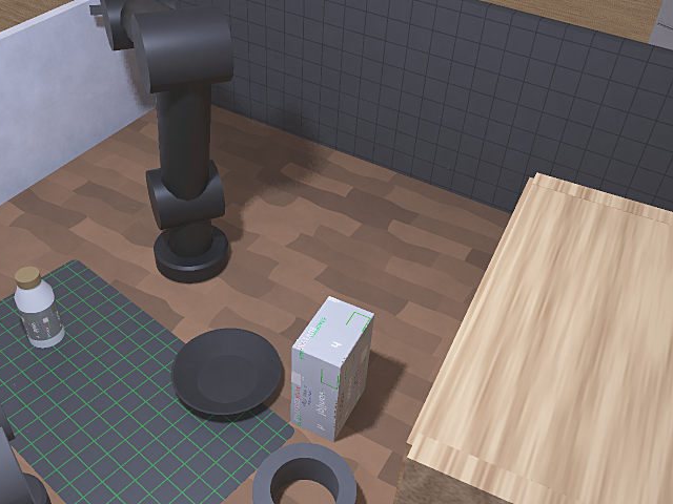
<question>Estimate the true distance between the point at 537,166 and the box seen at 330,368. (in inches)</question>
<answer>22.5 inches</answer>
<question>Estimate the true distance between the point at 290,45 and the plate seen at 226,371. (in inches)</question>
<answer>24.9 inches</answer>
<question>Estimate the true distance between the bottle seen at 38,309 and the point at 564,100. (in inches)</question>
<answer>32.0 inches</answer>
